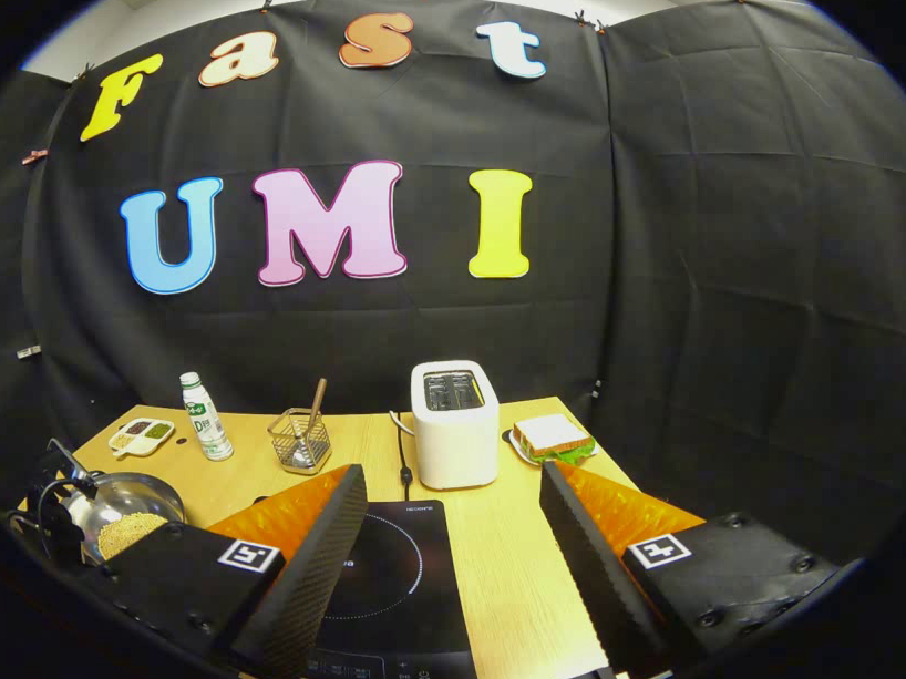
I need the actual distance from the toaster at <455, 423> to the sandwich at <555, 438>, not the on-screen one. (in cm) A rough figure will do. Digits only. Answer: 21
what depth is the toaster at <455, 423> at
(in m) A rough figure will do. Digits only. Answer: 0.48
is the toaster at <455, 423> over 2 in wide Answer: yep
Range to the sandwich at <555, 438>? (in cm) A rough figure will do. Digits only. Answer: 57
